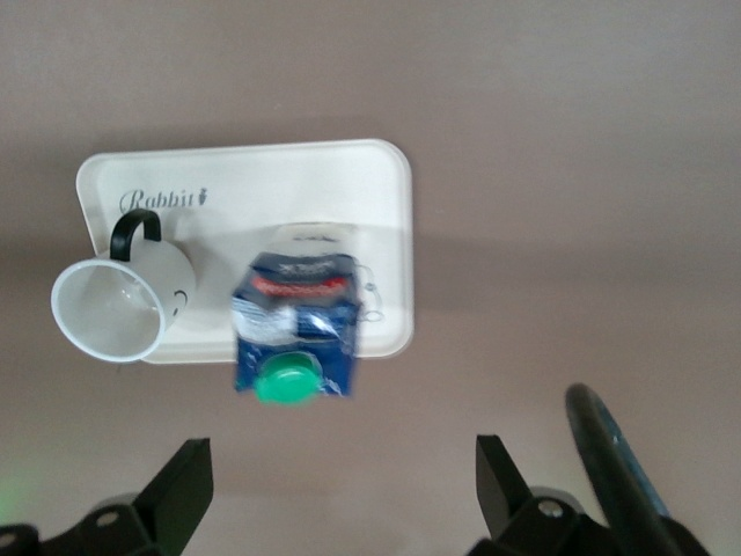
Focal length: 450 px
Prompt: What would you say the width of the cup at <117, 301> is in inches?
Response: Around 3.2 inches.

Prompt: How long do you think the cup at <117, 301> is in inches?
Response: Around 4.8 inches.

Prompt: the depth at the cup at <117, 301> in inches?
Response: Around 17.3 inches.

Prompt: Quick one: depth of the tray at <220, 202> in inches?
Response: Around 16.8 inches.

